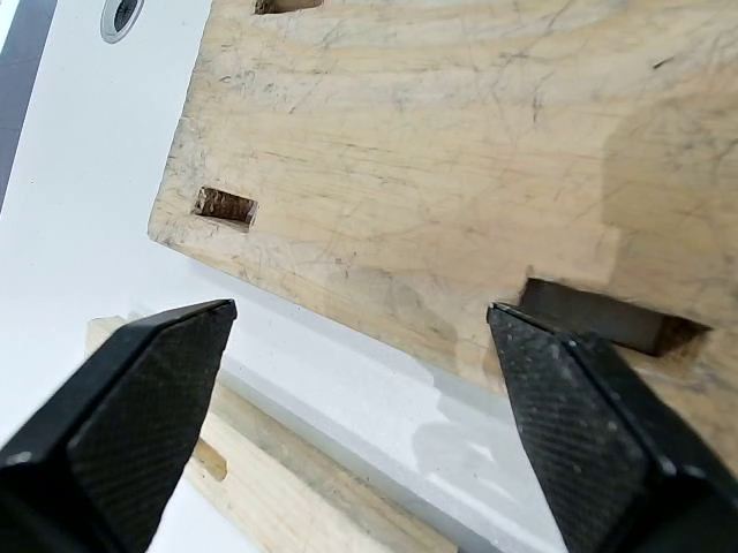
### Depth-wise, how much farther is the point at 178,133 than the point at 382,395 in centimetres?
It's 3.7 cm farther away.

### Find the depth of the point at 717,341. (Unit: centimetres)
Approximately 7.6 cm.

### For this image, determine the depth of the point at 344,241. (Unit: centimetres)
It's roughly 12.4 cm from the lens.

